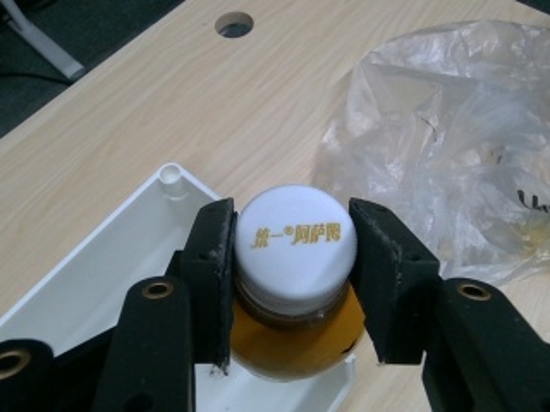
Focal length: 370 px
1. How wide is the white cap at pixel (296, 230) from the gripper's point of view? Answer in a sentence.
It measures about 1.1in.
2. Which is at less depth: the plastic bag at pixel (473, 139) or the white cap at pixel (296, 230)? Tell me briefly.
Closer: the white cap
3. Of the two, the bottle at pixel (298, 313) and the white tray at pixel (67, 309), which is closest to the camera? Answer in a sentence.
The bottle sits closer.
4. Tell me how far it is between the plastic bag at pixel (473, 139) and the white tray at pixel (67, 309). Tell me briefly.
Around 14.8in, point to point.
